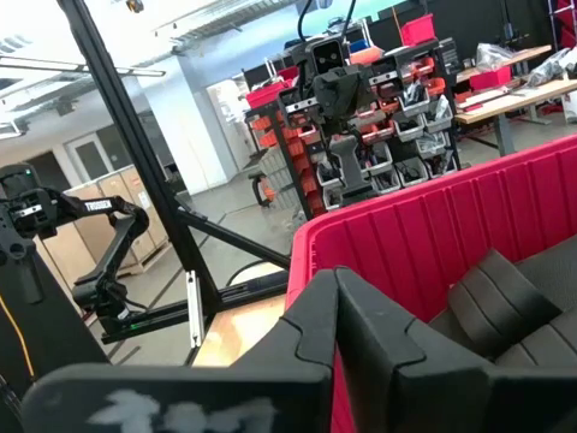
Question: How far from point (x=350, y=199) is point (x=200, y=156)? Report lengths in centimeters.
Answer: The Euclidean distance from point (x=200, y=156) to point (x=350, y=199) measures 506.8 centimeters.

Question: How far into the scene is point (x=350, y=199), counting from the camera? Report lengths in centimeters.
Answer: From the viewpoint of this photo, point (x=350, y=199) is 72.4 centimeters away.

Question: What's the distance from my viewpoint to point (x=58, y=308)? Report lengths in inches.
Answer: Measured from the camera, point (x=58, y=308) is 97.1 inches away.

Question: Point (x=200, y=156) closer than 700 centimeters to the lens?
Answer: yes

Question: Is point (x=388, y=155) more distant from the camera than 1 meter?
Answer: yes

